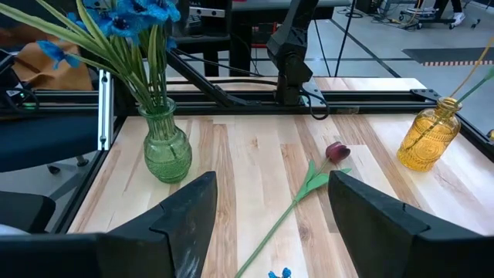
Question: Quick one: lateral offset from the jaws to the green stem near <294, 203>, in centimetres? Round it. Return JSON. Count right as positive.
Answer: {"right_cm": 6}

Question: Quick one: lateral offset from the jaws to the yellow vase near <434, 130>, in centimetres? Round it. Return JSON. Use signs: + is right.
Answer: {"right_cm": 29}

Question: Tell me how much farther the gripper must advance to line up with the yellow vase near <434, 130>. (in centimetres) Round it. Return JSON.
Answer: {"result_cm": 29}

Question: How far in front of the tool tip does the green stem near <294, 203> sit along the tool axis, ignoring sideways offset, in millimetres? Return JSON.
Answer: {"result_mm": 232}

